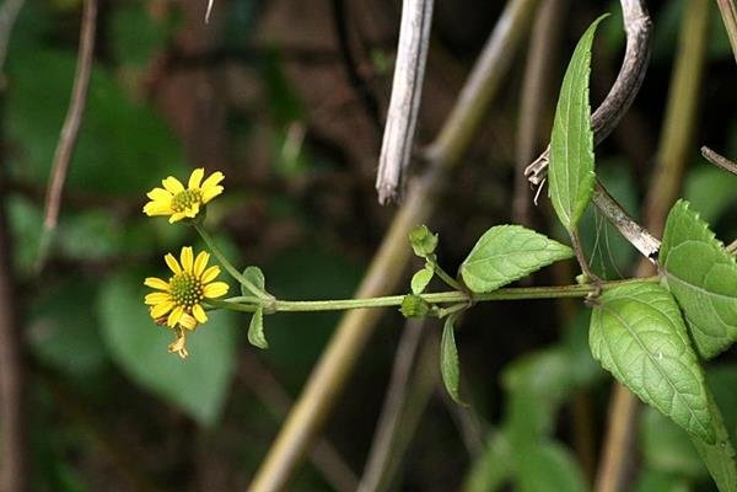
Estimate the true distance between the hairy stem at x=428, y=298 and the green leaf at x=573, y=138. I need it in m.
Close to 0.047 metres.
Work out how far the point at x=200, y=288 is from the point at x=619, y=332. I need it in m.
Around 0.095 metres, point to point.
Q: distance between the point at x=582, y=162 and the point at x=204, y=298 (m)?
Approximately 0.090 metres.
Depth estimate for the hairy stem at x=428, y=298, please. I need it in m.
Roughly 0.384 metres.
